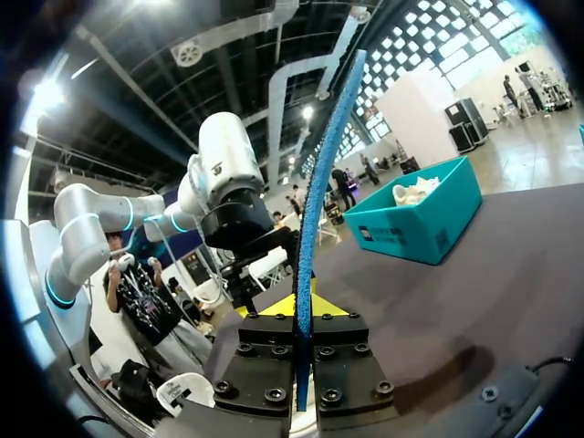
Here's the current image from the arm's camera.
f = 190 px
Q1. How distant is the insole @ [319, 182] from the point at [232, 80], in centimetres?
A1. 584

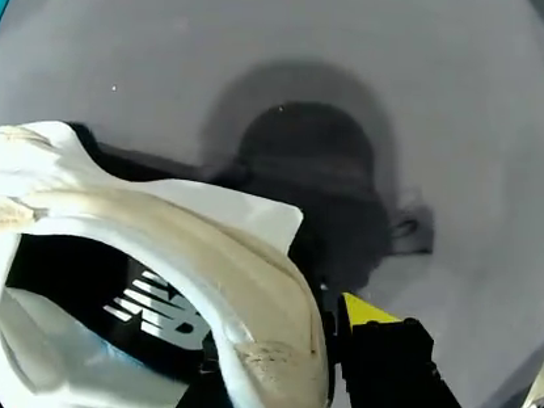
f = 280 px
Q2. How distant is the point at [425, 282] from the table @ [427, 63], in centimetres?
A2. 13

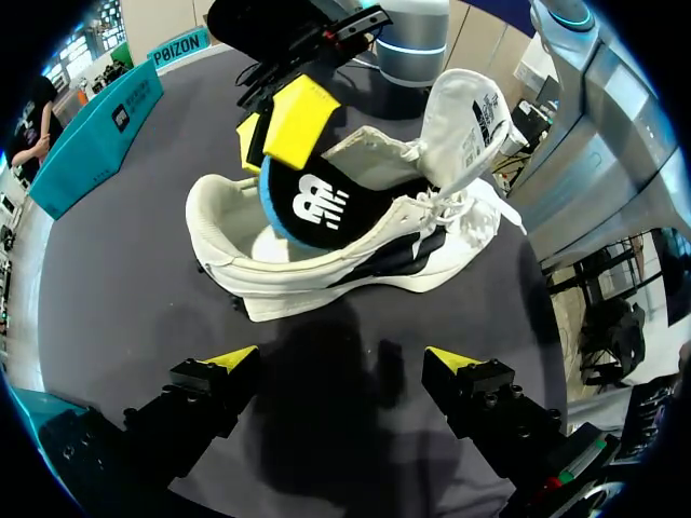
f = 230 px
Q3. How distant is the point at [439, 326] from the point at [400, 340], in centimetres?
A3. 4

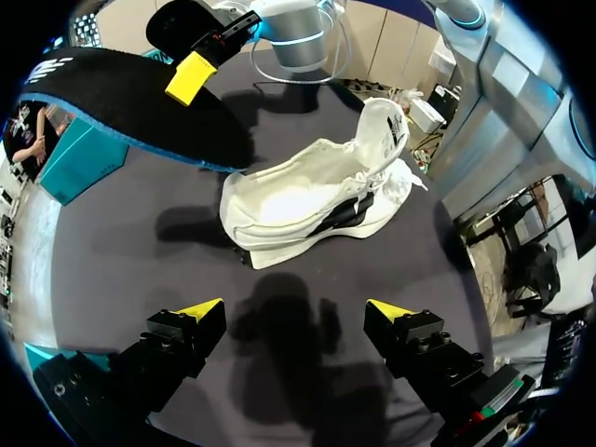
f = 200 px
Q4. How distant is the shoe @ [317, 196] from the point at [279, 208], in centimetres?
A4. 7

